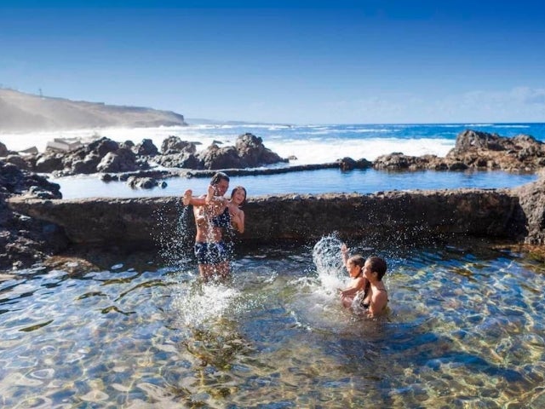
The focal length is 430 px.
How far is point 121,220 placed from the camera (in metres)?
8.04

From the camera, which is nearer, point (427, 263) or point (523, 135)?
point (427, 263)

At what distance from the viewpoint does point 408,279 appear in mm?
6285

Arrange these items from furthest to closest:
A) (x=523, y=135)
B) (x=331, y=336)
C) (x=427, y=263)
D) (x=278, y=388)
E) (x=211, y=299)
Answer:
1. (x=523, y=135)
2. (x=427, y=263)
3. (x=211, y=299)
4. (x=331, y=336)
5. (x=278, y=388)

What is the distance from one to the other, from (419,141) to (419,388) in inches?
1841

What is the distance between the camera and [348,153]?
1257 inches

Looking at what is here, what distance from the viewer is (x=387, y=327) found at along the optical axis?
4873mm

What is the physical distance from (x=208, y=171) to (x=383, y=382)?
17.7 metres

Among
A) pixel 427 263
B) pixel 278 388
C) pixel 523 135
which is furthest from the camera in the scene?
pixel 523 135

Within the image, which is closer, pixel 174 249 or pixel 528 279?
pixel 528 279

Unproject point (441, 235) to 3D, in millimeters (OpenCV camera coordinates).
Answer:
(3168, 582, 7988)

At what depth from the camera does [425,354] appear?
428 cm

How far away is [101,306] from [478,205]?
661cm

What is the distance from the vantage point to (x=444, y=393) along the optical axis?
144 inches

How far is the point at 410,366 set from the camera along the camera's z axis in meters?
4.06

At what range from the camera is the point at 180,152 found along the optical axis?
2749 cm

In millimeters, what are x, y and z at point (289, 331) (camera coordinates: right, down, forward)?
(188, 1429, 4842)

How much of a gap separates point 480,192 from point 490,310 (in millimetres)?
3321

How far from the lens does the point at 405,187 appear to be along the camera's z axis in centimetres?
1441

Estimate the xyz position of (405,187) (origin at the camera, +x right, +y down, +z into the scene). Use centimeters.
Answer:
(450, -56, 1441)

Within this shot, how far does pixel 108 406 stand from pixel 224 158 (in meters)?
20.9

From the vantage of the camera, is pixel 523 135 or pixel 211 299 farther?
pixel 523 135

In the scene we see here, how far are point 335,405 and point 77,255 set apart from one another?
5725mm
